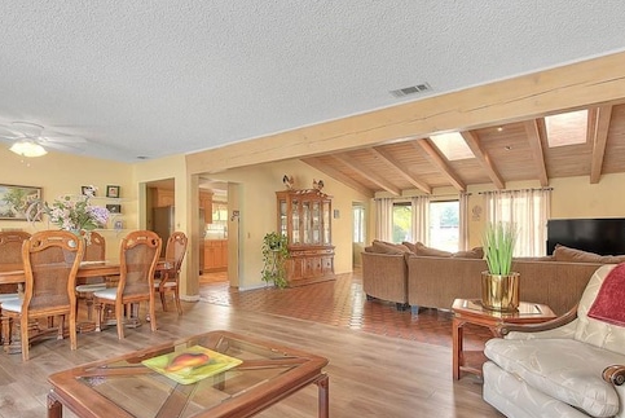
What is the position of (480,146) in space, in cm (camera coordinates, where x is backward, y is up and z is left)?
(-622, 112, -307)

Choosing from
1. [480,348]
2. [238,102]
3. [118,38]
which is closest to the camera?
[118,38]

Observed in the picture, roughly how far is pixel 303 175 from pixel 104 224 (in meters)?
4.89

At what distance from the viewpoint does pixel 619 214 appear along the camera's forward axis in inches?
252

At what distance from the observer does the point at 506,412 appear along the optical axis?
1.82 meters

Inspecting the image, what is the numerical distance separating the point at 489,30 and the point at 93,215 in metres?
3.80

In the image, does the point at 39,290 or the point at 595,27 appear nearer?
the point at 595,27

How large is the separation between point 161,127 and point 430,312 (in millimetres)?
4260

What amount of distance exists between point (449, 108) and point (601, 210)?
5.73 meters

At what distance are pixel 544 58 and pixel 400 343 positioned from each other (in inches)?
105

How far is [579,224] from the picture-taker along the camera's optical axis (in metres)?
6.66

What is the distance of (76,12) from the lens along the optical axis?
2209mm

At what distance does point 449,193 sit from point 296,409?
7679 millimetres

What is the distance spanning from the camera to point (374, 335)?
3.52m

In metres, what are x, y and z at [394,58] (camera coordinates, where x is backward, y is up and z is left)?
(-2.66, 1.12, -0.62)

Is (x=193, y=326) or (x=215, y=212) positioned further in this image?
(x=215, y=212)

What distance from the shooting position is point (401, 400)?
6.95 feet

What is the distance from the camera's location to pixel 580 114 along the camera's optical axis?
198 inches

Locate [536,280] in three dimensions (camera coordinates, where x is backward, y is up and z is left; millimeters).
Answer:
(-3621, -779, -2449)

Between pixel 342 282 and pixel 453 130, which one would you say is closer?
pixel 453 130

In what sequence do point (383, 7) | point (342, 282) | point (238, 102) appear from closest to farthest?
point (383, 7), point (238, 102), point (342, 282)

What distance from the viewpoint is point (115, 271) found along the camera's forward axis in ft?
11.8

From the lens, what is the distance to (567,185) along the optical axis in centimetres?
701
